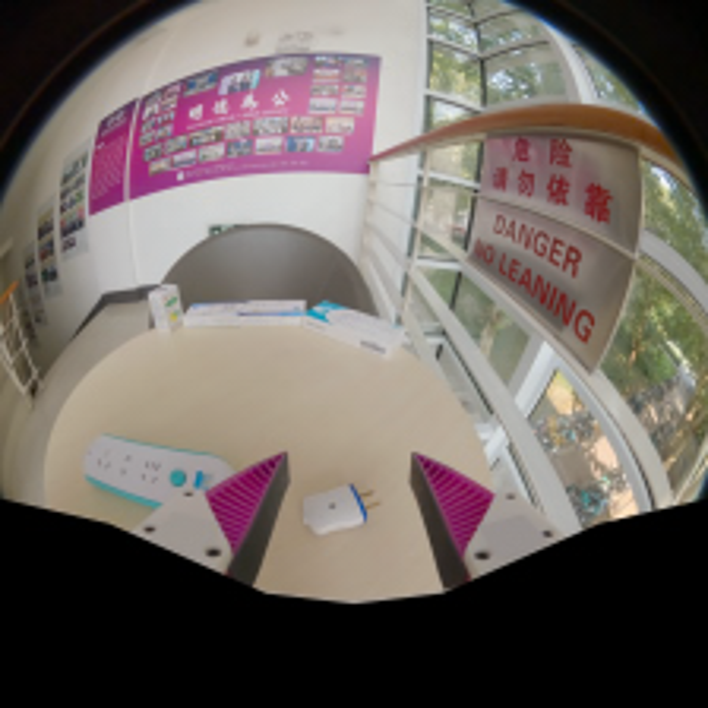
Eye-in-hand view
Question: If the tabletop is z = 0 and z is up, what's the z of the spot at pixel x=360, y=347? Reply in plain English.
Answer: It's 0 millimeters up.

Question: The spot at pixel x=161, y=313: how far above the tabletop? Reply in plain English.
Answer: Its height is 35 millimeters.

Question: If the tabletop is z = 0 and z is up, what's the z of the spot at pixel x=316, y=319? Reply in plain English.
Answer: It's 19 millimeters up.

